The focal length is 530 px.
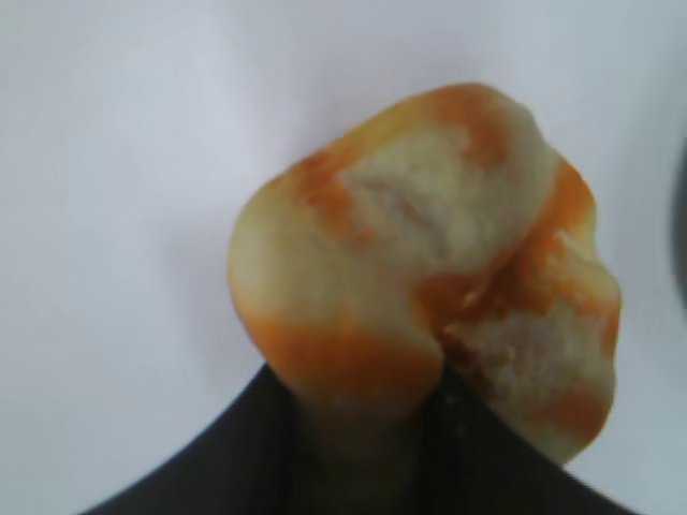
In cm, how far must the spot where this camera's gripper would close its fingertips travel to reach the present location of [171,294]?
8.9

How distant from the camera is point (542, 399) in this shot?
10.8 cm

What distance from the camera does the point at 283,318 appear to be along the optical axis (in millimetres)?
91

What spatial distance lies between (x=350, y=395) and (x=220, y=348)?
0.361 feet

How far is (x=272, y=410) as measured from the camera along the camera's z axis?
87 millimetres

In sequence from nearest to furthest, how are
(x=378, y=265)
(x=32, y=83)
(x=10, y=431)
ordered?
(x=378, y=265) → (x=32, y=83) → (x=10, y=431)

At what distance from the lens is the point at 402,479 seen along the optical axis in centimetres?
9.9

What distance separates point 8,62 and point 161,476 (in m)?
0.140

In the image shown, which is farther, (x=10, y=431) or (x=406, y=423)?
(x=10, y=431)

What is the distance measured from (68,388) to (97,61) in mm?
113

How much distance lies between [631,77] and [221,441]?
174 millimetres

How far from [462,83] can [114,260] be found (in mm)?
128

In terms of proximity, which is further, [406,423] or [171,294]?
[171,294]

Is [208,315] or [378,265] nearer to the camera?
[378,265]

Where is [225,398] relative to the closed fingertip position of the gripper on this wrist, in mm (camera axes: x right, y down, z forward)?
(-46, 27, 76)

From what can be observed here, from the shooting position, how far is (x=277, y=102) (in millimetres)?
166

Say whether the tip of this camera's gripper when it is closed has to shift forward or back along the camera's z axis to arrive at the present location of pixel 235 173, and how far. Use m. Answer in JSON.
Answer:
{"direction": "forward", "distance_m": 0.051}

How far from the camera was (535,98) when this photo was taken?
6.91 inches

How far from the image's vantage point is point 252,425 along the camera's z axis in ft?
0.272

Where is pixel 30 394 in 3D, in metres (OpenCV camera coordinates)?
(-0.111, 0.055, 0.188)

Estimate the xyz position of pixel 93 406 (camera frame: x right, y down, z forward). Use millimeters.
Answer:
(-90, 60, 192)

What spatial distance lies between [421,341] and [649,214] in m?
0.143

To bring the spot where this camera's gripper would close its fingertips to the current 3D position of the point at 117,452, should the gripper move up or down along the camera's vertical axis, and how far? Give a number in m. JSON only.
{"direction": "down", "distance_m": 0.047}

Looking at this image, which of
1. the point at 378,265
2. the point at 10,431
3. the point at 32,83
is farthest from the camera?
the point at 10,431

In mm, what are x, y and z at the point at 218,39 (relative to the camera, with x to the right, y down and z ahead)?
(-37, -60, 158)

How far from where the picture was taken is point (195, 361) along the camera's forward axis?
191 millimetres

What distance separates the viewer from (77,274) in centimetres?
17.7
